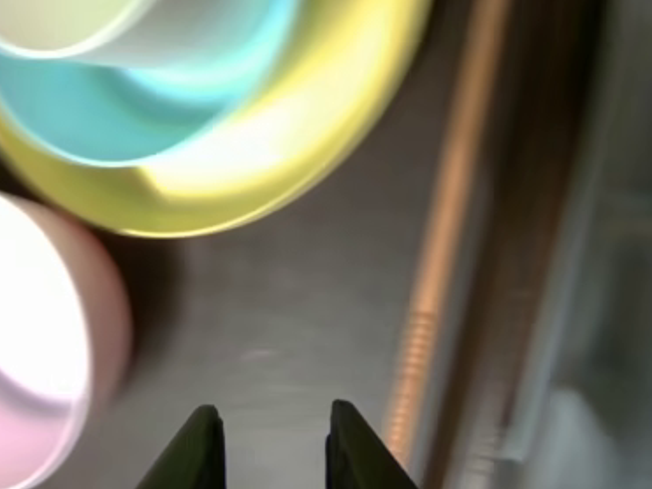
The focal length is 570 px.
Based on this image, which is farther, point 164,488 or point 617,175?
point 617,175

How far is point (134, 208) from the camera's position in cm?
21.2

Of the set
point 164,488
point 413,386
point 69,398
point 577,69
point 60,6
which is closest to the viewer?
point 164,488

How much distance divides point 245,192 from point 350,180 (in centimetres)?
3.8

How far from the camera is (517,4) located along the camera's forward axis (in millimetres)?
187

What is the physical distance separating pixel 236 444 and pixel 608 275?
153mm

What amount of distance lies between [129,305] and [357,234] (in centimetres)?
10.1

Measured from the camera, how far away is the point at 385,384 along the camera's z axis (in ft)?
0.689

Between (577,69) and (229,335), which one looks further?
(229,335)

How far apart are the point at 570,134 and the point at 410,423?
0.364ft

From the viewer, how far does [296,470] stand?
8.73 inches

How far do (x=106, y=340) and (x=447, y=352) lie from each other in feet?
0.402

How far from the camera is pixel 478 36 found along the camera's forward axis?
0.191 m

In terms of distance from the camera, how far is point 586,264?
14.4cm

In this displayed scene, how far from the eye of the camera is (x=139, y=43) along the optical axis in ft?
0.450

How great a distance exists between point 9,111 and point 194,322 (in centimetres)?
10.3

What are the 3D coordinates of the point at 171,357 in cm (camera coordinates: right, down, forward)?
(-6.4, 4.7, 23.0)

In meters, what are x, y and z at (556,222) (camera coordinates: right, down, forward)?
(0.073, -0.007, 0.192)

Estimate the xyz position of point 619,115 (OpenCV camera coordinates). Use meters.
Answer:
(0.068, -0.030, 0.141)

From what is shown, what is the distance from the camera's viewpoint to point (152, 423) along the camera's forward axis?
0.235 metres

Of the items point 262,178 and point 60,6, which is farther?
point 262,178

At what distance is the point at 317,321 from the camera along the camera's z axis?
0.700ft

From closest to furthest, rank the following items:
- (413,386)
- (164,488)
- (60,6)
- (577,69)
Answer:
1. (164,488)
2. (60,6)
3. (577,69)
4. (413,386)
